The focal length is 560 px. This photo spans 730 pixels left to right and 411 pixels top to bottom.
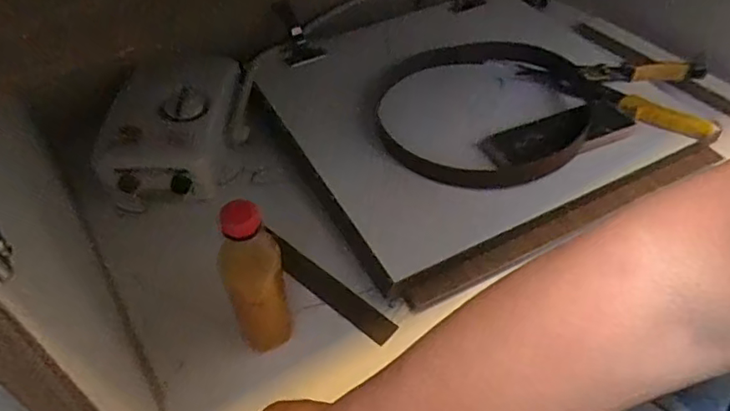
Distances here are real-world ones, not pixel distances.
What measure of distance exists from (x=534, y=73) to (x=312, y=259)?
0.394 metres

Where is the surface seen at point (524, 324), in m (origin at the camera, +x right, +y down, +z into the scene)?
(0.078, 0.058, 0.275)

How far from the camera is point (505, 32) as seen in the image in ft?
2.972

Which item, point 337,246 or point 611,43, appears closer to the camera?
point 337,246

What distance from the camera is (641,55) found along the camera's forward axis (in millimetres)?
863

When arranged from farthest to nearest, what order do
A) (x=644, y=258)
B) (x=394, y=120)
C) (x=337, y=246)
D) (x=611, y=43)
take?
(x=611, y=43) → (x=394, y=120) → (x=337, y=246) → (x=644, y=258)

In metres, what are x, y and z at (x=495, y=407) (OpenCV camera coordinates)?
(0.069, 0.106, 0.297)

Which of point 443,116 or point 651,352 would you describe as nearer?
point 651,352

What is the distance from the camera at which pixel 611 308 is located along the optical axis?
24.7cm

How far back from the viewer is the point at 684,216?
0.768 ft

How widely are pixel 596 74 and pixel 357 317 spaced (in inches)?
17.58

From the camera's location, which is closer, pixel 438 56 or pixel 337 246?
pixel 337 246

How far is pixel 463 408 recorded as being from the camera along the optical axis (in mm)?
308

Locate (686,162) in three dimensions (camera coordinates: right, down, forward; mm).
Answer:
(376, -50, 659)

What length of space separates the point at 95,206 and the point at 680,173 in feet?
2.230

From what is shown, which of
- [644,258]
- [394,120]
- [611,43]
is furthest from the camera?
[611,43]

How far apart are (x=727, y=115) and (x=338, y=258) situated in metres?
0.567

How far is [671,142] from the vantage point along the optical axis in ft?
2.182

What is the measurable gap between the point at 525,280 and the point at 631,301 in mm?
51

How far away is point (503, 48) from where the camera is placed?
30.34 inches

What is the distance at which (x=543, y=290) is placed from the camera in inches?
10.63

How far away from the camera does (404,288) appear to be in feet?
1.825

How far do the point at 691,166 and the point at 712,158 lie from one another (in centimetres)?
3.3
